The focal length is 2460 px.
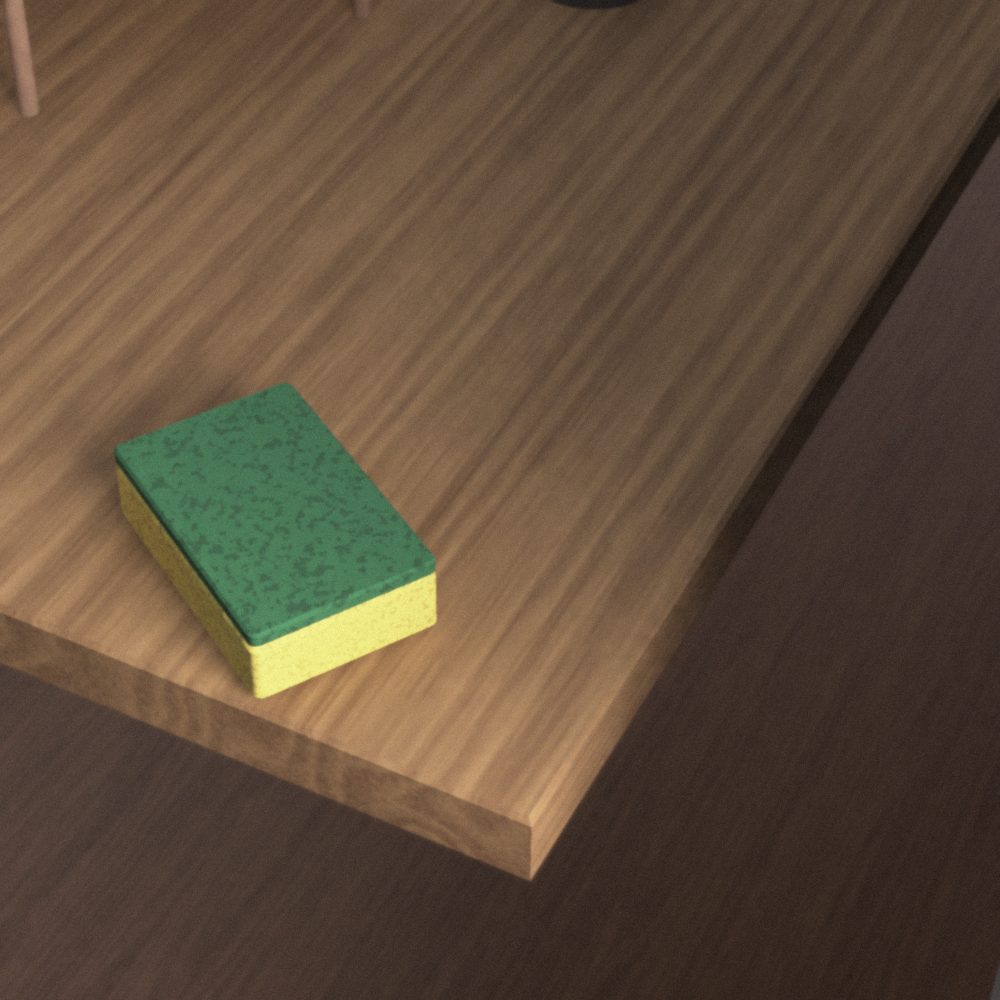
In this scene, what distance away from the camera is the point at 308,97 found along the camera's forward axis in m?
1.002

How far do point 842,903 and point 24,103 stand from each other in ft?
3.134

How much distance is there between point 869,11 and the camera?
3.451ft

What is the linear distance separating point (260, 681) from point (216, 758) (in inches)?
42.08

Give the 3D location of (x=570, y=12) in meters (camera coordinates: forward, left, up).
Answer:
(1.050, -0.030, 0.208)

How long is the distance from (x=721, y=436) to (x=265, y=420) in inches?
6.30

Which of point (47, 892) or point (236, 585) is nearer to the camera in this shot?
point (236, 585)

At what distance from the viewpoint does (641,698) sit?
799 mm

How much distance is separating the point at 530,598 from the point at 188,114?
304 mm

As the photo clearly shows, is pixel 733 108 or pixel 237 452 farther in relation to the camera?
pixel 733 108

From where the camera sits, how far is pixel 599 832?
1.761m

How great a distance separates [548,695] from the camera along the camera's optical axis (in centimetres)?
76.7

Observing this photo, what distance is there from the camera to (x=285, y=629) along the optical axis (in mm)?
748

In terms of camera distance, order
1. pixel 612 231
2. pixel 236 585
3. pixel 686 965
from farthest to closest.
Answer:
pixel 686 965
pixel 612 231
pixel 236 585

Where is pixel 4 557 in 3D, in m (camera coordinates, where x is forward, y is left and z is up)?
(0.809, 0.163, -0.019)

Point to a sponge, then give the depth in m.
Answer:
(276,538), 0.774 m

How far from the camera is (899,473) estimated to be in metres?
2.037

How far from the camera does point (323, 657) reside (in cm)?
76.6
